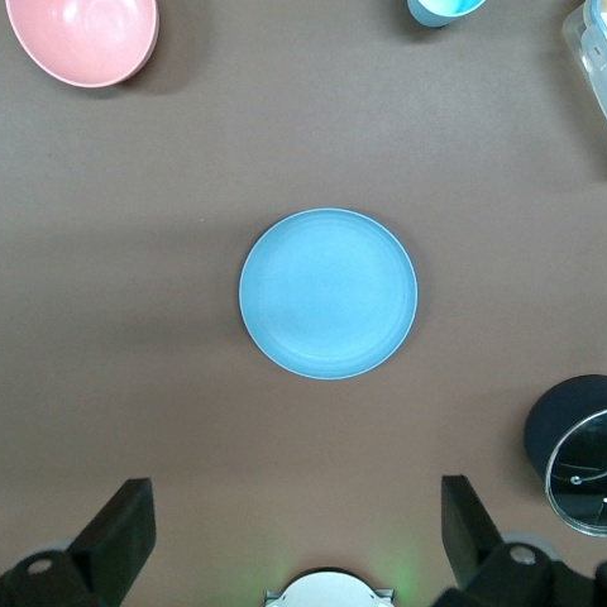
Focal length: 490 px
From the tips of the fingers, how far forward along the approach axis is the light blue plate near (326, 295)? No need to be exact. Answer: 0.42 m
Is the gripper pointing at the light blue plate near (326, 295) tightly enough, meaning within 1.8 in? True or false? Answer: True
